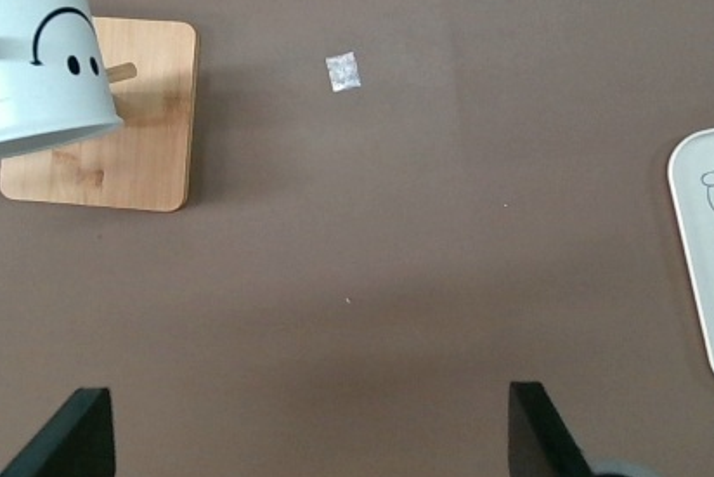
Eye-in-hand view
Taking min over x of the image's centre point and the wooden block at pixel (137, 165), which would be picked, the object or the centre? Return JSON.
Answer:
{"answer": "the object"}
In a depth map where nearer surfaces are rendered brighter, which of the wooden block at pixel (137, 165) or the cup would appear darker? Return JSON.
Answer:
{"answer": "the wooden block"}
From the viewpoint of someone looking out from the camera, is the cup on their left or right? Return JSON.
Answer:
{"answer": "left"}
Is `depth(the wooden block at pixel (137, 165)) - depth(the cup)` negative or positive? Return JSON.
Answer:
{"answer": "positive"}
